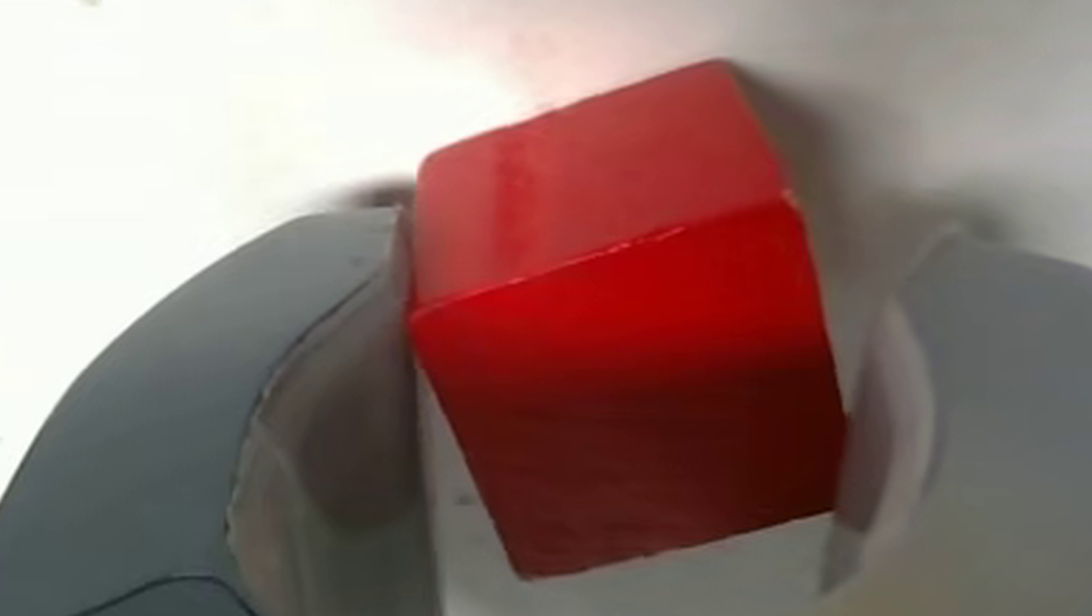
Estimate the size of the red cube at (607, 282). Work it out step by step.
Actual size ≈ 5.3 cm
Edges: (562, 109), (676, 546)
Size in pixels = √((676 - 562)² + (546 - 109)²) = 452 px
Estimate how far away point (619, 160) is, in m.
0.121
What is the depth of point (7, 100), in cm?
14.5
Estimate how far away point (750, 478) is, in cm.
11.7
